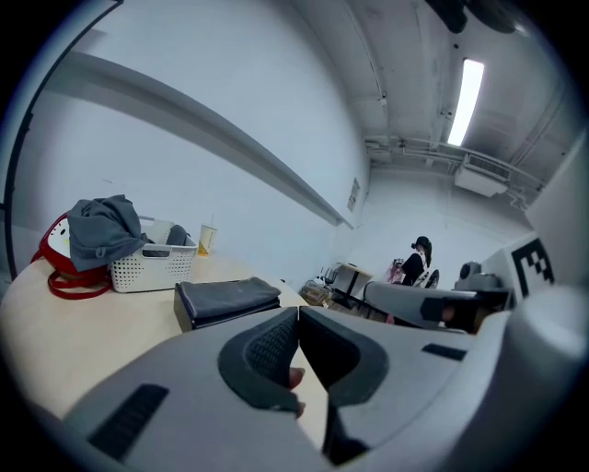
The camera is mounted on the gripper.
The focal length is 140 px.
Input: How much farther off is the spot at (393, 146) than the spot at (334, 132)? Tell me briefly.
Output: Close to 57cm.
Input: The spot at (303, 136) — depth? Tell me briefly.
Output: 103cm or so.
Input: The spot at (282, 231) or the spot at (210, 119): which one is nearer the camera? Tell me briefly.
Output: The spot at (210, 119) is the nearer one.
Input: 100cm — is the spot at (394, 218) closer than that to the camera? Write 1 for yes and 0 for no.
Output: 0
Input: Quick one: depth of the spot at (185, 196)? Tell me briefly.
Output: Close to 67cm.
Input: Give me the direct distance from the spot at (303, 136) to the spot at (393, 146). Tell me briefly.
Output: I get 203cm.
